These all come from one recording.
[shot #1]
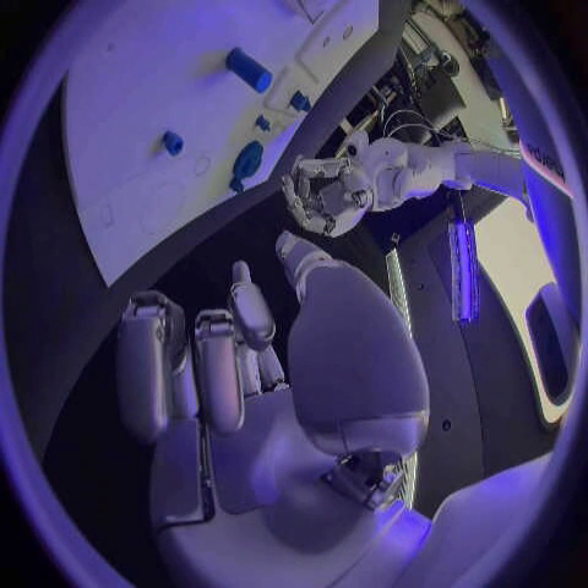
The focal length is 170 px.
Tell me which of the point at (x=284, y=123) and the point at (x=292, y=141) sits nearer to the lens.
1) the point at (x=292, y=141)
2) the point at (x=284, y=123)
2)
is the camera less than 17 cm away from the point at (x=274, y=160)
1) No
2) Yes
1)
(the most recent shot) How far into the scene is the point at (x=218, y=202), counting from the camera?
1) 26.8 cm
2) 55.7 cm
1)
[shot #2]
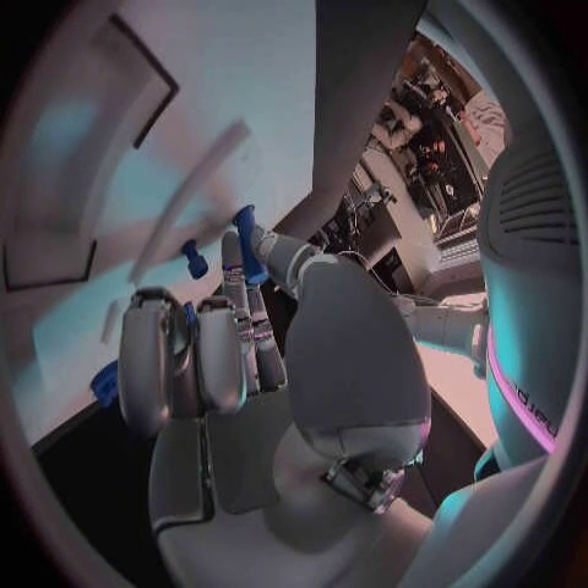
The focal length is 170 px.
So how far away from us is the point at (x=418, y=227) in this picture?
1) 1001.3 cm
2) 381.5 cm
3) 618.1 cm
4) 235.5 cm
4)
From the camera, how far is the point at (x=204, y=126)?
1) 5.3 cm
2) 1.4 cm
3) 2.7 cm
1)
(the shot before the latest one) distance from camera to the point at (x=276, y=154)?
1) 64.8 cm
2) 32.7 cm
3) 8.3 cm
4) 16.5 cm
2)
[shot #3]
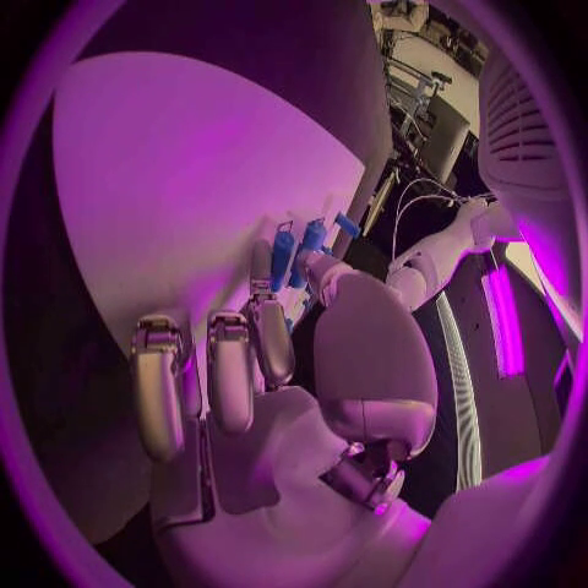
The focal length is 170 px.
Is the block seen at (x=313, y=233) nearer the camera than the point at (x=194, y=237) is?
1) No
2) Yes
1)
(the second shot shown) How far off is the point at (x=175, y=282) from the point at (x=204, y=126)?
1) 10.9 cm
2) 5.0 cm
1)
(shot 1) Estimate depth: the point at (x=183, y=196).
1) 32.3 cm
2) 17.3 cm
2)
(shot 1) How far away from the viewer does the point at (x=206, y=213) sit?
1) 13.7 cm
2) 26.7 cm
2)
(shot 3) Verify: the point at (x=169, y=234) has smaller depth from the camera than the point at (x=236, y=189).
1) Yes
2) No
1)
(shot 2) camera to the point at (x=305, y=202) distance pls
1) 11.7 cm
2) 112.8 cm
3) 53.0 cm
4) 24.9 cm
4)
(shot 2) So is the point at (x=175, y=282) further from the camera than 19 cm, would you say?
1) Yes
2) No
2)
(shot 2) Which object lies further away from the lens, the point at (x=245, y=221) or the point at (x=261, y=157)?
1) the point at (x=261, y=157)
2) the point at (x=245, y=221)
2)
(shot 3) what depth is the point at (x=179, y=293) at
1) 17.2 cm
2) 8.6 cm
2)
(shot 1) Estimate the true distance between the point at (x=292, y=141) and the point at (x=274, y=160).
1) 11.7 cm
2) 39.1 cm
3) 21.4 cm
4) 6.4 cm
4)
